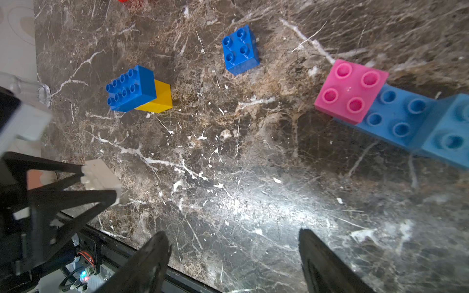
If the small blue brick at x=239, y=49 were pushed to the pink brick at x=351, y=89, would it move closer to the viewer or farther from the viewer? closer
quick check: the pink brick at x=351, y=89 to the left of gripper? Yes or no? no
In the picture, does the long blue brick at x=396, y=119 sit to the left or to the right of the jaws of the gripper? right
Which way does the long blue brick at x=396, y=119 have to go in the picture to reach the small blue brick at x=239, y=49? Up or down? up
Does moving the gripper forward 3 inches result in the fingertips stopping short of the long blue brick at x=396, y=119? Yes or no? no
If the robot picked up the pink brick at x=351, y=89, which horizontal direction would it need to carry it to reach the small blue brick at x=239, y=49? left
